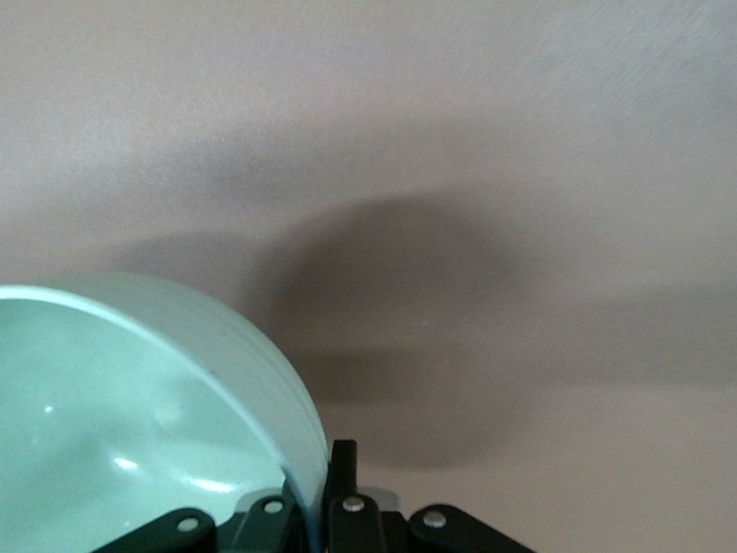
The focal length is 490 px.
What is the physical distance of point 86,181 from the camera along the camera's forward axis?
0.232 m

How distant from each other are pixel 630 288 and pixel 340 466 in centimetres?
13.4

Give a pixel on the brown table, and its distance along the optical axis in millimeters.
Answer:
(520, 172), 189 millimeters

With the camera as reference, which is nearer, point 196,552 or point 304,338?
point 196,552

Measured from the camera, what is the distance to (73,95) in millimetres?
219

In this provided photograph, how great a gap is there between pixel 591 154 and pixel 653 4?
5.0 cm

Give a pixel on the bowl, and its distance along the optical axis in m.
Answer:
(115, 423), 0.185 m

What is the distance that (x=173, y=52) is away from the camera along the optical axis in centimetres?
20.3

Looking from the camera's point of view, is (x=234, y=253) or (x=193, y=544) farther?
(x=234, y=253)

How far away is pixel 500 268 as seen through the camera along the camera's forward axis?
20.3 centimetres

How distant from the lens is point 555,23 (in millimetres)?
170

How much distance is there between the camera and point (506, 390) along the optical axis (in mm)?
220

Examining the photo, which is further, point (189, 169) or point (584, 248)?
point (189, 169)

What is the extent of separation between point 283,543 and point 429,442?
14.8 centimetres

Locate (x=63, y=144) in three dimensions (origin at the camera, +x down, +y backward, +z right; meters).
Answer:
(-0.063, -0.229, -0.145)

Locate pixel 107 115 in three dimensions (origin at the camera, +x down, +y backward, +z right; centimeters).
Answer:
(-7.3, -21.9, -11.8)

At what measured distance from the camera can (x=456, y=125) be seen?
0.618 ft

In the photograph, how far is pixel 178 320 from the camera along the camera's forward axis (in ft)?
0.408

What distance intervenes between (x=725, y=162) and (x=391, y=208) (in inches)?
4.73
